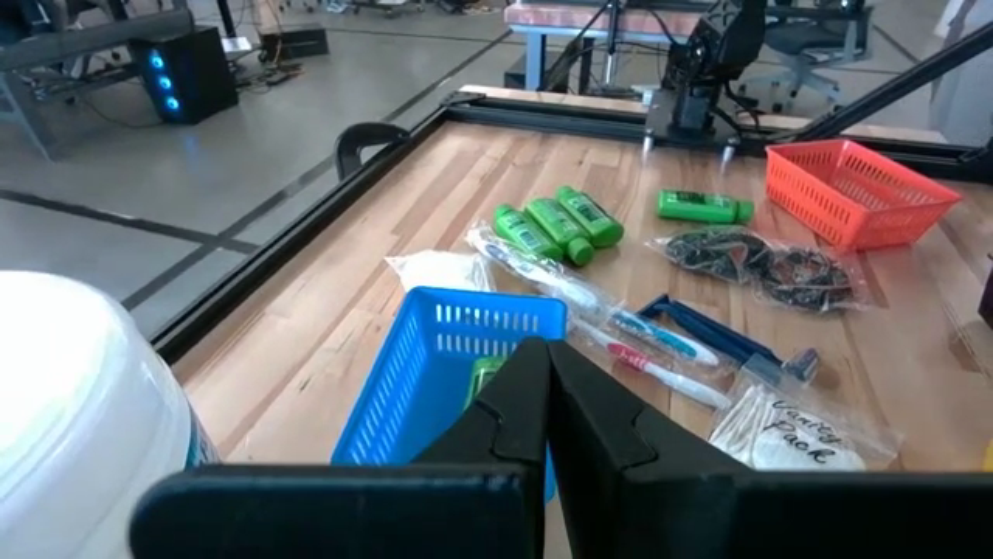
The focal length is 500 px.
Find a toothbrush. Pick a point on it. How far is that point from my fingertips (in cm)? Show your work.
Where the fingertips would meet: pixel (546, 372), depth ≈ 11.0 cm
Toothbrush: pixel (632, 357), depth ≈ 38.1 cm
Ahead = object depth - fingertip depth = 38.1 - 11.0 = 27.1 cm
Right of the fingertips ≈ 9.0 cm
Down from the fingertips ≈ 3.7 cm
Distance = sqrt(ahead^2 + right^2 + down^2) = sqrt(27.1^2 + 9.0^2 + 3.7^2) = 28.8 cm
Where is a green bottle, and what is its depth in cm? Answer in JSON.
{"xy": [605, 232], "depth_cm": 49.6}
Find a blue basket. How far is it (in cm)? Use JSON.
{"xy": [456, 326], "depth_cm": 37.2}
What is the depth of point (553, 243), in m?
0.48
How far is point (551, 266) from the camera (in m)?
0.44
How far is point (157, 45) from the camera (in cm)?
315.1
